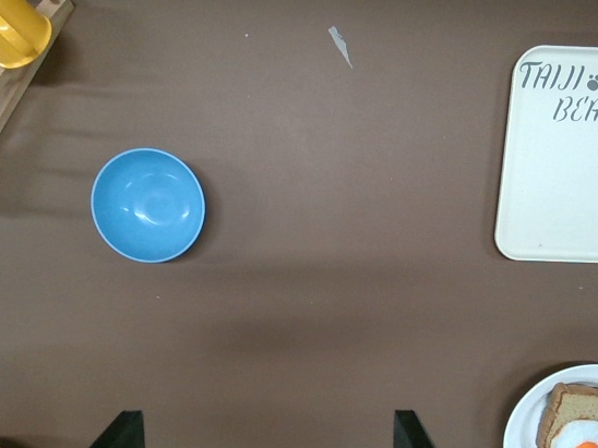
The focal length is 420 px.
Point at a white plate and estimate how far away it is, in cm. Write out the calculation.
Location: (571, 203)
Endpoints: (568, 261), (574, 46)
Span in the image = √((574 - 568)² + (261 - 46)²) = 215 px
Actual span ≈ 26.3 cm
Depth = focal length × actual span / span in the image = 420 × 26.3 / 215 = 51.4 cm
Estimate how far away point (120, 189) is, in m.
0.509
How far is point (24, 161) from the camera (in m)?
0.534
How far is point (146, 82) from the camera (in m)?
0.516
